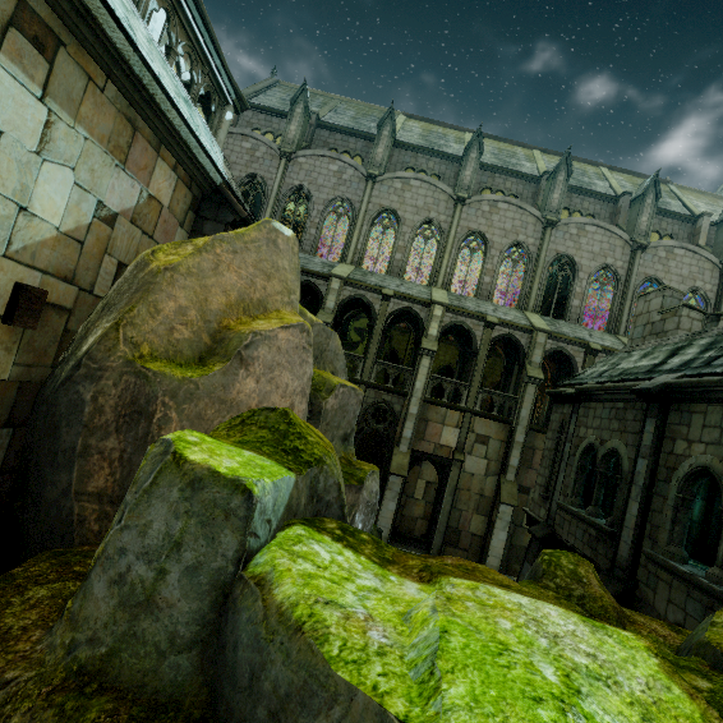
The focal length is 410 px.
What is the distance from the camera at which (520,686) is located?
1510 mm

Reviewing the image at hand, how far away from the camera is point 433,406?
22.7m

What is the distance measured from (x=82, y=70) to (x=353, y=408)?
5.80 meters

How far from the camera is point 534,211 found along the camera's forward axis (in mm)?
26745

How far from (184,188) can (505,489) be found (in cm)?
2011

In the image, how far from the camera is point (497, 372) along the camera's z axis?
41901 millimetres

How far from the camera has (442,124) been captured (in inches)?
1411

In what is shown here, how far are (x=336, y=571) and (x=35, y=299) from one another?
511cm

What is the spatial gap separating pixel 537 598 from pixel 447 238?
26.1m

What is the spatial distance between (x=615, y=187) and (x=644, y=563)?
32570mm

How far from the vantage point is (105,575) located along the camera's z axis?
235cm

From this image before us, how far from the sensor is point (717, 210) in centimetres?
3221

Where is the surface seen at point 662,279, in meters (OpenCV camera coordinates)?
(19.79, -5.41, 26.18)

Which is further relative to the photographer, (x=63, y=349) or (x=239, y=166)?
(x=239, y=166)

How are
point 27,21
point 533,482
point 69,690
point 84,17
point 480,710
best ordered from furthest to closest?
point 533,482 > point 84,17 > point 27,21 > point 69,690 > point 480,710

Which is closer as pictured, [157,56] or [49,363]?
[49,363]

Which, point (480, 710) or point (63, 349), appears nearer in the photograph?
point (480, 710)

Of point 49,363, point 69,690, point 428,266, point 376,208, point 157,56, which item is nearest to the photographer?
point 69,690

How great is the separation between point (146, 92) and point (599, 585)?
353 inches

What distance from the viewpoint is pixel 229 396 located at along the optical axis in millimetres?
4741

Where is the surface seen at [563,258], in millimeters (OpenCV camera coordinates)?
(13460, -6815, 26697)

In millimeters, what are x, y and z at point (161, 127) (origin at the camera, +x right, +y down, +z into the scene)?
(-3065, -3609, 6480)

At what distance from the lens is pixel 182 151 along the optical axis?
7.11 meters
